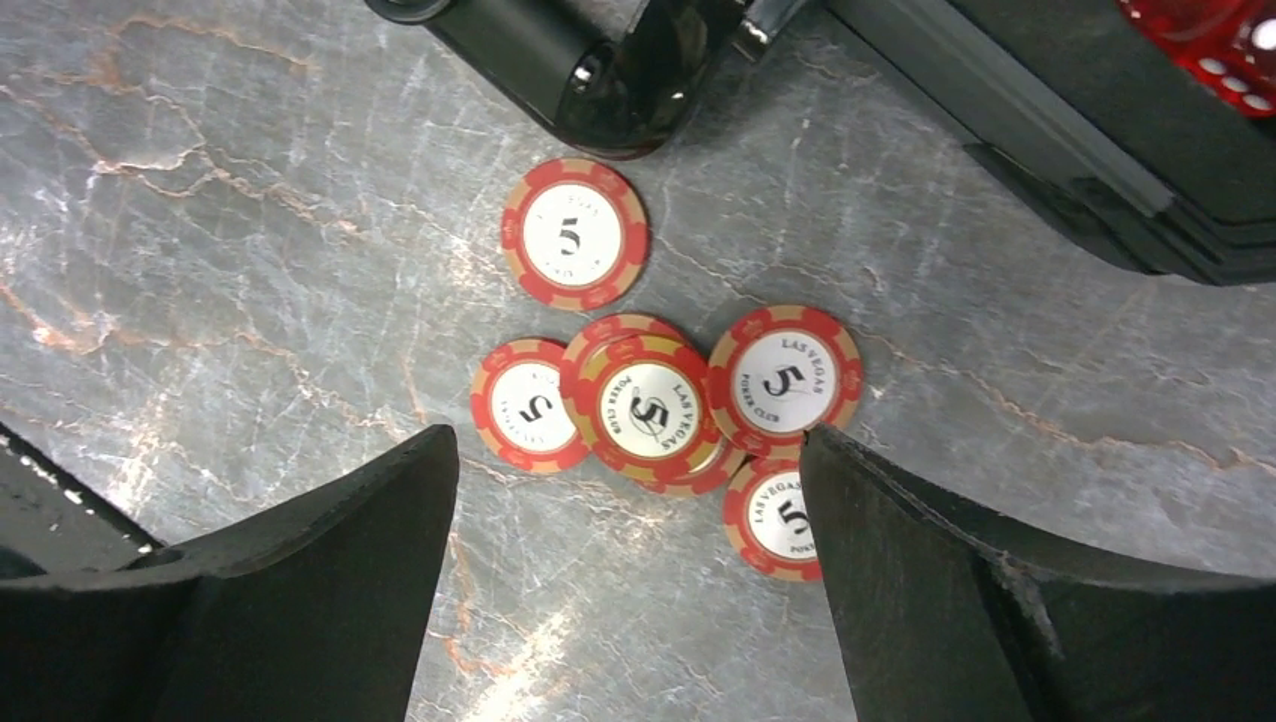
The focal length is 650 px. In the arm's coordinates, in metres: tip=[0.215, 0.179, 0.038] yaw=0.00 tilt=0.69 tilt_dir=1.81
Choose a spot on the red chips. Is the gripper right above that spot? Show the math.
Red chips: at (647, 406)
Spot straight below the gripper: (645, 408)
Error right in the image ≈ 0.001 m
Error up in the image ≈ 0.001 m
Image right, in the arm's axes = (cos(yaw), sin(yaw)) = (cos(0.00), sin(0.00)) = (1.000, 0.000)
Image up, in the arm's axes = (-sin(yaw), cos(yaw)) = (0.000, 1.000)
Move = error right × image right + error up × image up = 0.001 × (1.000, 0.000) + 0.001 × (0.000, 1.000) = (0.001, 0.001) m
New position = tip + move = (0.215, 0.179) + (0.001, 0.001) = (0.216, 0.180) m
Length of the move = √(0.001² + 0.001²) = 0.001 m
Lined up (within 0.02 m)? 0.001 < 0.02, so yes
